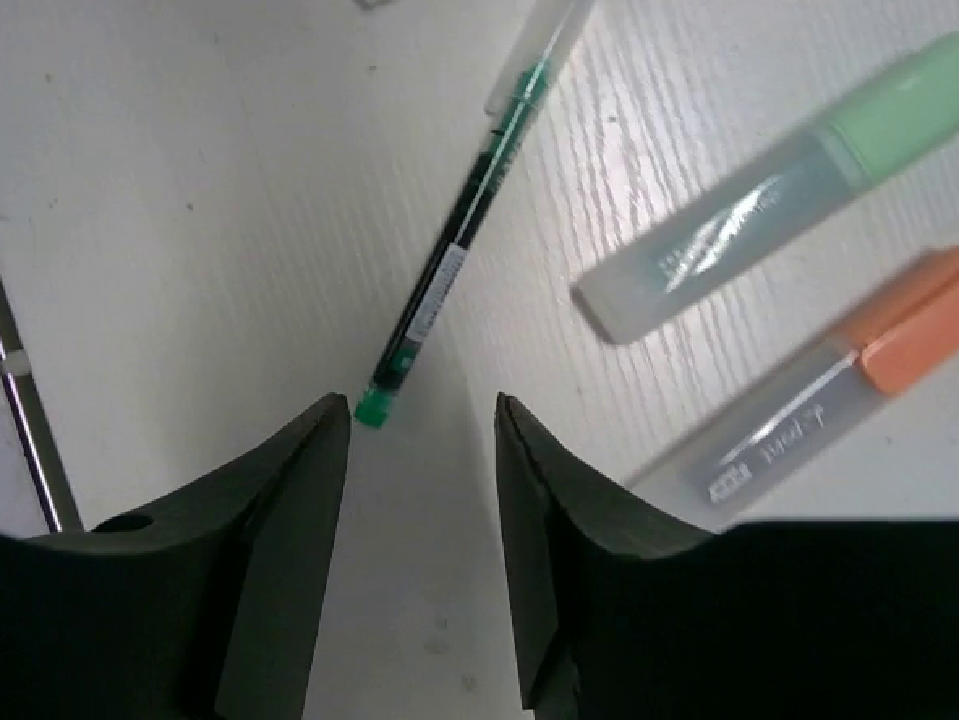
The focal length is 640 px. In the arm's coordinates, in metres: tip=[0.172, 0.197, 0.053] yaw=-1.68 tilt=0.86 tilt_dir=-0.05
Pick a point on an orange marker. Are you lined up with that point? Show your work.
Orange marker: pixel (909, 326)
Where the gripper would land if lowered straight down: (436, 391)
Offset right in the picture ≈ 0.125 m
Offset up in the picture ≈ 0.021 m
Picture right, in the arm's axes = (cos(yaw), sin(yaw)) = (cos(-1.68), sin(-1.68)) = (-0.109, -0.994)
Picture up, in the arm's axes = (-sin(yaw), cos(yaw)) = (0.994, -0.109)
Move = offset right * picture right + offset up * picture up = 0.125 * (-0.109, -0.994) + 0.021 * (0.994, -0.109) = (0.007, -0.127) m
Target = tip + move = (0.172, 0.197) + (0.007, -0.127) = (0.179, 0.070) m
Distance to move = sqrt(0.007^2 + (-0.127)^2) = 0.127 m
Lined up (within 0.02 m)? 0.127 >= 0.02, so no
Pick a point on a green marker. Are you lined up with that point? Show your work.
Green marker: pixel (556, 21)
Where the gripper would land if lowered straight down: (436, 391)
Offset right in the picture ≈ 0.035 m
Offset up in the picture ≈ 0.107 m
Picture right, in the arm's axes = (cos(yaw), sin(yaw)) = (cos(-1.68), sin(-1.68)) = (-0.109, -0.994)
Picture up, in the arm's axes = (-sin(yaw), cos(yaw)) = (0.994, -0.109)
Move = offset right * picture right + offset up * picture up = 0.035 * (-0.109, -0.994) + 0.107 * (0.994, -0.109) = (0.103, -0.046) m
Target = tip + move = (0.172, 0.197) + (0.103, -0.046) = (0.275, 0.151) m
Distance to move = sqrt(0.103^2 + (-0.046)^2) = 0.113 m
Lined up (within 0.02 m)? 0.113 >= 0.02, so no
